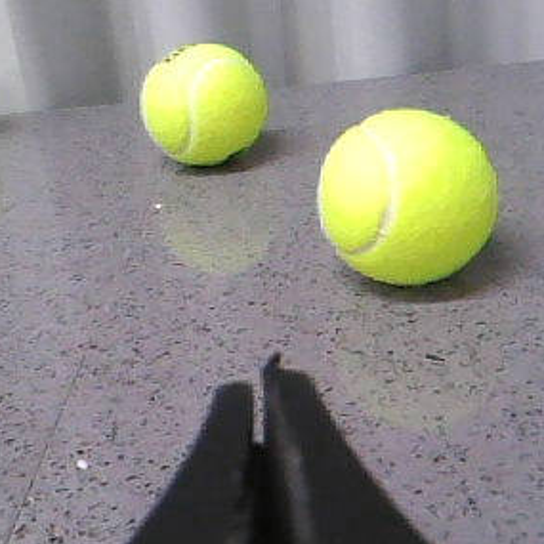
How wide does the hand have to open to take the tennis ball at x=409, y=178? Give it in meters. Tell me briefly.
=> Just about 0.065 m.
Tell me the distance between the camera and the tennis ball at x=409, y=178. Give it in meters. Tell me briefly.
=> It's about 0.327 m away.
